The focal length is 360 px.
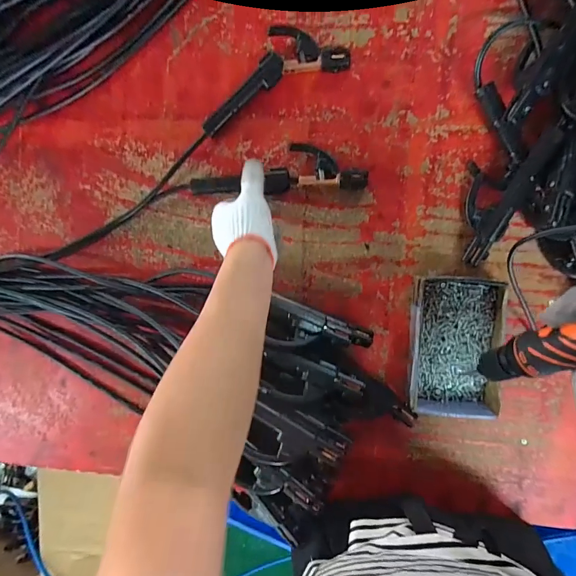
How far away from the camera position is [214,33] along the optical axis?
1.880 ft

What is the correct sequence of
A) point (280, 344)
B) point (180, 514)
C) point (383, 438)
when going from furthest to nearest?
point (383, 438) > point (280, 344) > point (180, 514)

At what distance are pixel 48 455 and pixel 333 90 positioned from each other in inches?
31.73

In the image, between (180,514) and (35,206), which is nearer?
(180,514)

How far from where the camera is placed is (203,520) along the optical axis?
27.8cm

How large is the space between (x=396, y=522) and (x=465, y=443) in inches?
7.66

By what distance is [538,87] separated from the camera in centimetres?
46.6

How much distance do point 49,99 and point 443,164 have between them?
64.4 centimetres

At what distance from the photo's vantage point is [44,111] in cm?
60.8

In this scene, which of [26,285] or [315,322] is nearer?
[315,322]

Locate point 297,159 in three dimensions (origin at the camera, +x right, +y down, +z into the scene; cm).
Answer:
(1.5, -20.3, 57.9)

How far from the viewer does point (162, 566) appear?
0.248 m

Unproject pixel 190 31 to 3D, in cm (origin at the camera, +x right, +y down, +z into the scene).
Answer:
(-15.4, -40.5, 57.7)

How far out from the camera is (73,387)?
2.161ft

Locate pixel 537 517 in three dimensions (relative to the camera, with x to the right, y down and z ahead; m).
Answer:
(0.404, 0.371, 0.590)

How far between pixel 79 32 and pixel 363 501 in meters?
0.884

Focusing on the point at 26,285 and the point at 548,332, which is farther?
the point at 26,285

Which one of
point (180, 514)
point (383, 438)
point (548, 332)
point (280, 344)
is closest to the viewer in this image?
point (180, 514)

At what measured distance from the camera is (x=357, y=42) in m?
0.548

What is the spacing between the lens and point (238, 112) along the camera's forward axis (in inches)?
22.71

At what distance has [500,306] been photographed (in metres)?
0.532

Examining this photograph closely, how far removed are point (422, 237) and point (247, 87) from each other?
35.1 cm

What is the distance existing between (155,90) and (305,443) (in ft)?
1.943
